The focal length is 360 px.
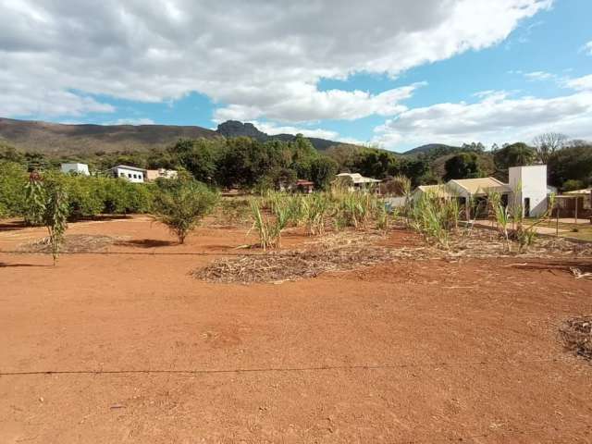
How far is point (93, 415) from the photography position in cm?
239

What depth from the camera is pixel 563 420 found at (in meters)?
2.24

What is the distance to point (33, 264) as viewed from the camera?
7586 mm

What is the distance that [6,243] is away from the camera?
10367mm

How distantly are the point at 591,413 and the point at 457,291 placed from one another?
2.76 metres

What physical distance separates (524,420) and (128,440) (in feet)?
7.93

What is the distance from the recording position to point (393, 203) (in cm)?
1617

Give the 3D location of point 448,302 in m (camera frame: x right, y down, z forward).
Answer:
(1.91, 1.02, 4.55)

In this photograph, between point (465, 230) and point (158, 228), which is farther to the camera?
point (158, 228)

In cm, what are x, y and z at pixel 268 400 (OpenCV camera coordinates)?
(-19, 125, 252)

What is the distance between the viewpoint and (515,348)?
10.6ft

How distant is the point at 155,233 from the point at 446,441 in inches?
483

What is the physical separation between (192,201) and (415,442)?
28.6ft

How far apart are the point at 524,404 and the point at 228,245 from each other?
8261mm

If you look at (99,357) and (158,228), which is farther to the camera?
(158,228)

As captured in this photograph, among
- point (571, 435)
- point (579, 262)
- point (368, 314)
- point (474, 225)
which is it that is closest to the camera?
point (571, 435)

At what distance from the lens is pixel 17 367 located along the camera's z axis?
10.0 feet

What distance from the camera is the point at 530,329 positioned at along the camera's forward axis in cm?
363

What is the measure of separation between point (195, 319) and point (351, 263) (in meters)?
3.65

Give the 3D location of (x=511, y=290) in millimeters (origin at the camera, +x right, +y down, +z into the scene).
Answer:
(2957, 948, 4977)

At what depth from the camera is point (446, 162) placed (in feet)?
140

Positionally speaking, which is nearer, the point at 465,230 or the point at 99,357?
the point at 99,357

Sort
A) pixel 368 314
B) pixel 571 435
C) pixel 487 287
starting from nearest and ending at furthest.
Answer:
pixel 571 435 < pixel 368 314 < pixel 487 287
